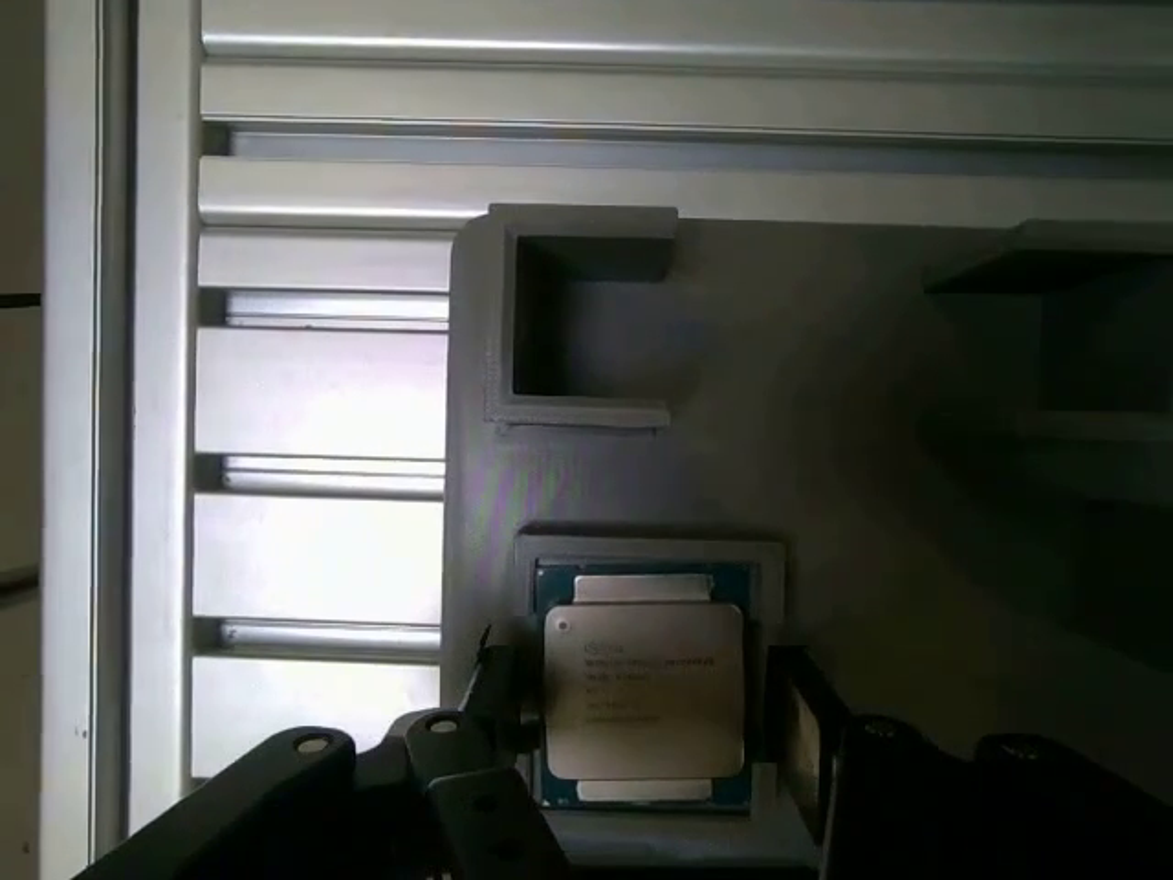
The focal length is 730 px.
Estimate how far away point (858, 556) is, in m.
0.164
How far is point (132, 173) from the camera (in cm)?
17.3
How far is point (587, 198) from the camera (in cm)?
16.8
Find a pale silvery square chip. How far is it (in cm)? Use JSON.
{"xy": [646, 679], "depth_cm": 15.1}
